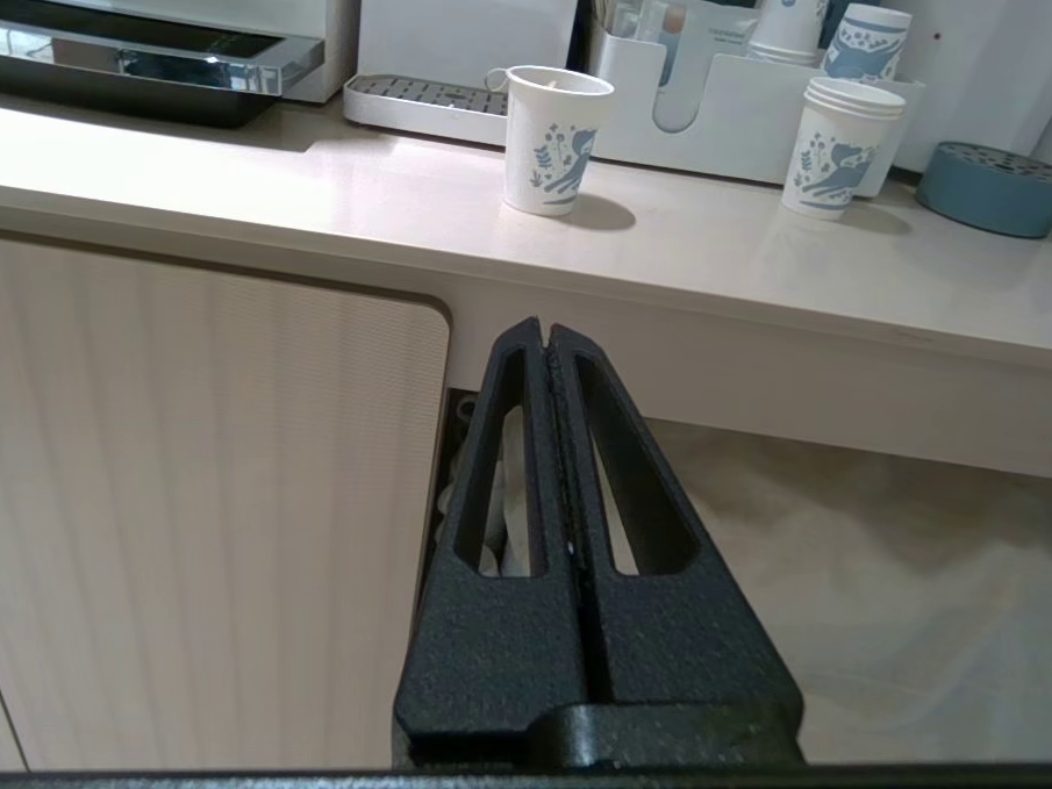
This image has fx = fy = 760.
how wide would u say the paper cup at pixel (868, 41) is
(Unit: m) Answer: 0.055 metres
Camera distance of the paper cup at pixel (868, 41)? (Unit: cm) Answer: 63.3 centimetres
